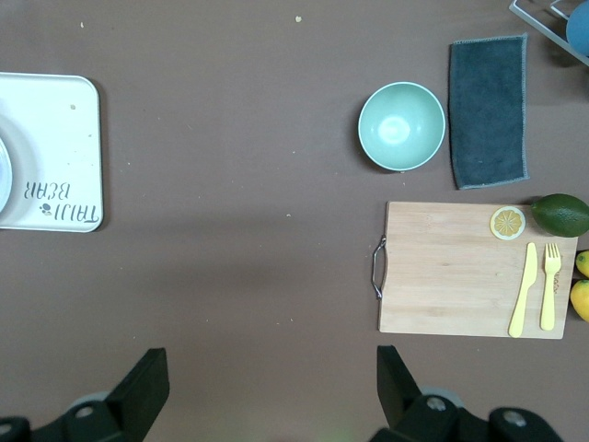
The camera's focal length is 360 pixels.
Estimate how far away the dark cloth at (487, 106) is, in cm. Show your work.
Physical size ≈ 23.6 cm
Opposite edges: (487, 38), (489, 186)
Apparent size = √((489 - 487)² + (186 - 38)²) = 148 px
Depth = focal length · physical size / apparent size = 360 · 23.6 / 148 = 57.4 cm
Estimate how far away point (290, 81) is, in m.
0.58
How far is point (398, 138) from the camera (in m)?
0.58
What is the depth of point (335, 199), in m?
0.61
